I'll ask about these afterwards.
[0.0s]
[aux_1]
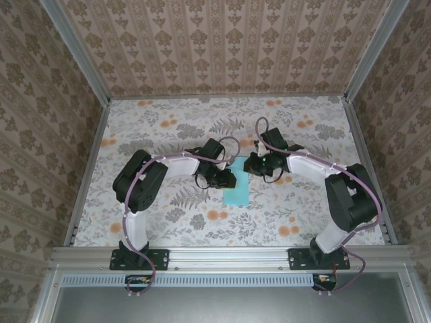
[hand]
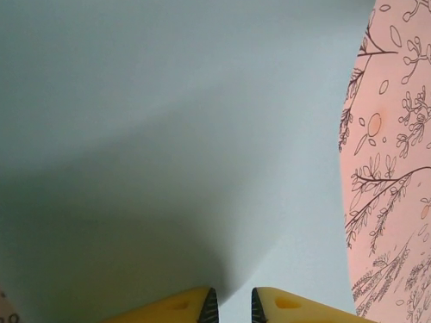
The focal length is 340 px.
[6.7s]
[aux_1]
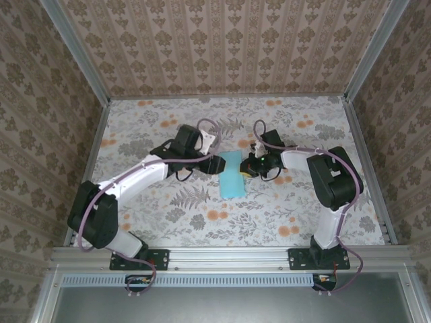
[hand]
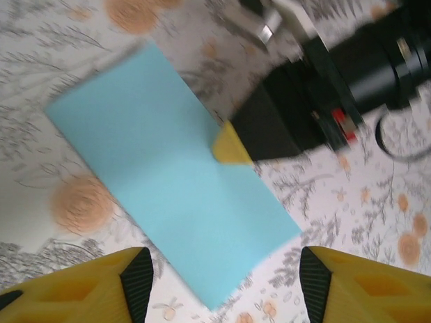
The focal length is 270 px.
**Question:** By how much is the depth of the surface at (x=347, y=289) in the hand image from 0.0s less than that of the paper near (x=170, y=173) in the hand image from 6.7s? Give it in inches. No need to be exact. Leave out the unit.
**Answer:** 3

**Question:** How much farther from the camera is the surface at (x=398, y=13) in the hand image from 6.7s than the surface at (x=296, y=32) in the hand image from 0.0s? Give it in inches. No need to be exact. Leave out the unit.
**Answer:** 3

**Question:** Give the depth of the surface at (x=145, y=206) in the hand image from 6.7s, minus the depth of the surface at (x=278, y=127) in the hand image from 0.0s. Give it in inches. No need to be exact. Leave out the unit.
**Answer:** 5

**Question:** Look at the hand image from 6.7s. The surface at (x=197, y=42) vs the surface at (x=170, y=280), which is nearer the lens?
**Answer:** surface at (x=170, y=280)

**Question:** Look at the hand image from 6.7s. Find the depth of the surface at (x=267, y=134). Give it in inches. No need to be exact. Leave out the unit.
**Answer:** 7

